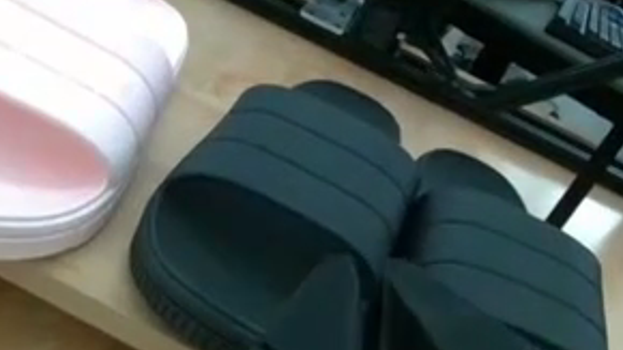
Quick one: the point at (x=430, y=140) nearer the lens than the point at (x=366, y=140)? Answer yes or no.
No.

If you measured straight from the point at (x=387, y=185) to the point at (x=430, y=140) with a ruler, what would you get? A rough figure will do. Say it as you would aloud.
Thirty-eight centimetres.

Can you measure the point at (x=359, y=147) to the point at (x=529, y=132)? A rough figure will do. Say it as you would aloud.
Fifty centimetres.

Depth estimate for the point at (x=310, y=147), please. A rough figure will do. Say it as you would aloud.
Twenty-eight centimetres.

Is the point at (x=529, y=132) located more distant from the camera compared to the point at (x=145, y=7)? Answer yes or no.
Yes.

